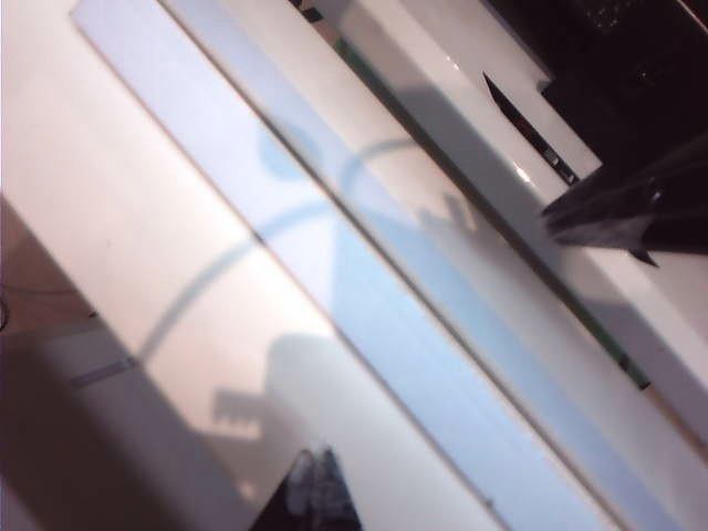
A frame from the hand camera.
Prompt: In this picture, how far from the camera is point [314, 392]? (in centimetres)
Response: 11.5cm

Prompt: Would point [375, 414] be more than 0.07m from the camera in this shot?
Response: Yes

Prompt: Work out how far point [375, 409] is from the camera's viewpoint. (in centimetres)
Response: 11.3cm

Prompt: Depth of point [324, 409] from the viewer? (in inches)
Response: 4.5in

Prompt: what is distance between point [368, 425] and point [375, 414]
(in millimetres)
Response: 3mm

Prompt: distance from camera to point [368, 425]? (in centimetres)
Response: 11.3cm

